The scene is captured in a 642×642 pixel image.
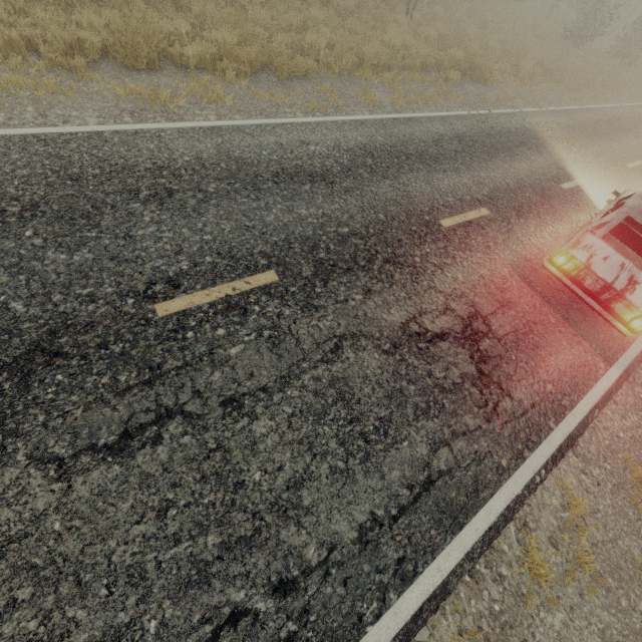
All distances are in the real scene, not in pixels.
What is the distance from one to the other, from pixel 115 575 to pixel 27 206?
407 cm

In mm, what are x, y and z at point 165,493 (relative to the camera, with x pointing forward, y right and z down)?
(2723, -1323, 1459)

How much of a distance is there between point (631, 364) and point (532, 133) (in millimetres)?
8077

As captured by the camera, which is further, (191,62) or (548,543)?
(191,62)

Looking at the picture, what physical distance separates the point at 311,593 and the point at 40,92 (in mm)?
7933

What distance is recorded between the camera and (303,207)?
16.9 ft

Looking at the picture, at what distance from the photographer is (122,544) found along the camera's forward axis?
249cm

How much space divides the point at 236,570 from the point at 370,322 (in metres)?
2.94

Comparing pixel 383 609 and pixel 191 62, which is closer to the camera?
pixel 383 609

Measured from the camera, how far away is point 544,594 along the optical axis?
3.35 meters

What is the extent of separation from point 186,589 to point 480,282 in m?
5.43

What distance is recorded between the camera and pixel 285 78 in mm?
7969

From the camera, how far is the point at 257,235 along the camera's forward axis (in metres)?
4.54

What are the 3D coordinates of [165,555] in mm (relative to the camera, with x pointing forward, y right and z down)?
(2529, -1229, 1846)

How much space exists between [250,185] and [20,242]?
2.99 m

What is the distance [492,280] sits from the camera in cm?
548

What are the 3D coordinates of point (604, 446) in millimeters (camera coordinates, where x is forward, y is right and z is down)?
(4555, 4021, 1786)

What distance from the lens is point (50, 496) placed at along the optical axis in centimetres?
250

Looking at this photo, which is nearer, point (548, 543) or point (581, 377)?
point (548, 543)

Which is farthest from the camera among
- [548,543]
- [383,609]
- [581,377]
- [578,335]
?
[578,335]

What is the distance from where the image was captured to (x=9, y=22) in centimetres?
573

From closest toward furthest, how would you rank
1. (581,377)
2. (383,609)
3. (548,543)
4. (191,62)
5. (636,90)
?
(383,609) → (548,543) → (581,377) → (191,62) → (636,90)

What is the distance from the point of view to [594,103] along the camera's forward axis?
599 inches
